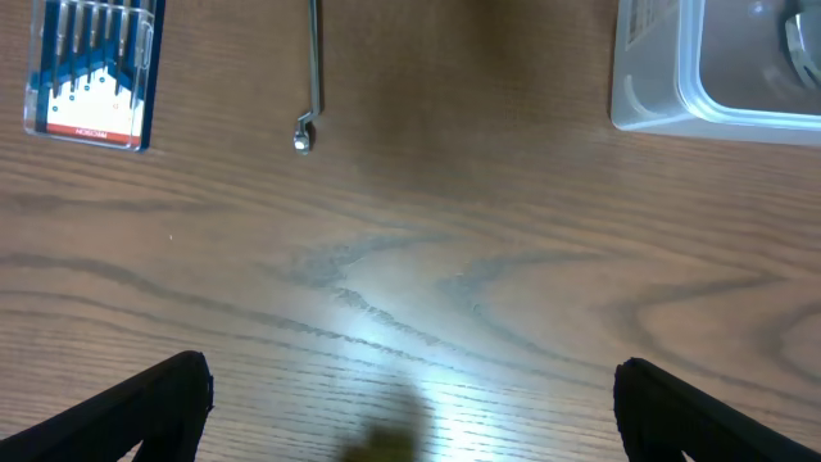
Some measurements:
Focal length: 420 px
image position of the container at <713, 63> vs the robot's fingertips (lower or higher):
Higher
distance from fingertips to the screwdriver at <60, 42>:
32.0 cm
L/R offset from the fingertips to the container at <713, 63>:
Right 18.9 cm
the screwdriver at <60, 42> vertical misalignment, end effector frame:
Up 6.4 cm
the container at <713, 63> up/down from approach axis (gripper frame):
Up 5.3 cm
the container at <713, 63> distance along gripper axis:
21.0 cm
